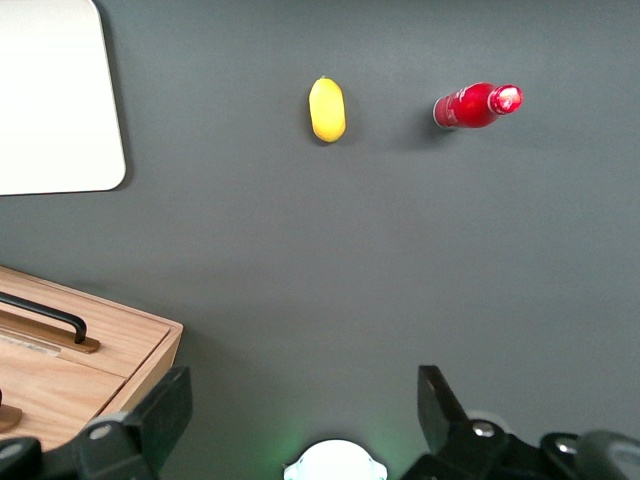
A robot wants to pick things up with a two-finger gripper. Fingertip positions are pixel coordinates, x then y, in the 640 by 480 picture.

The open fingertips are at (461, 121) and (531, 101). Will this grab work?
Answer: Yes

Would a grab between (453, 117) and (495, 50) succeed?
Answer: No

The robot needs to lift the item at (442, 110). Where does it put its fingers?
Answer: [[482, 77], [491, 130]]

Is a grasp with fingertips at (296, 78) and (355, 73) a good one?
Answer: No

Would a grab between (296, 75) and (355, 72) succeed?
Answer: No

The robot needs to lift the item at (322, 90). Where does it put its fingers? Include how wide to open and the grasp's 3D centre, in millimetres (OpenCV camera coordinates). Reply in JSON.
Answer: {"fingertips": [[303, 114], [350, 108]], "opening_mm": 65, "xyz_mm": [4, -179, 533]}

